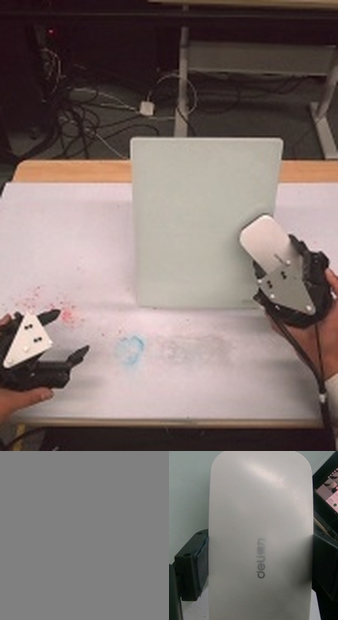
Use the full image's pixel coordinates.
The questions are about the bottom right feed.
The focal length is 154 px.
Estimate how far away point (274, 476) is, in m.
0.09
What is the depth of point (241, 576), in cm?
8.8
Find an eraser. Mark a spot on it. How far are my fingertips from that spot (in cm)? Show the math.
Where the fingertips would meet: pixel (259, 544), depth: about 11.2 cm
Eraser: pixel (260, 531), depth: about 8.8 cm
Forward = object depth - fingertip depth = 8.8 - 11.2 = -2.4 cm
Right of the fingertips: about -0.1 cm
Down from the fingertips: about -0.9 cm
Distance = sqrt(forward^2 + right^2 + down^2) = sqrt((-2.4)^2 + (-0.1)^2 + (-0.9)^2) = 2.6 cm
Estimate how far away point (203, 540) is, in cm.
8.4
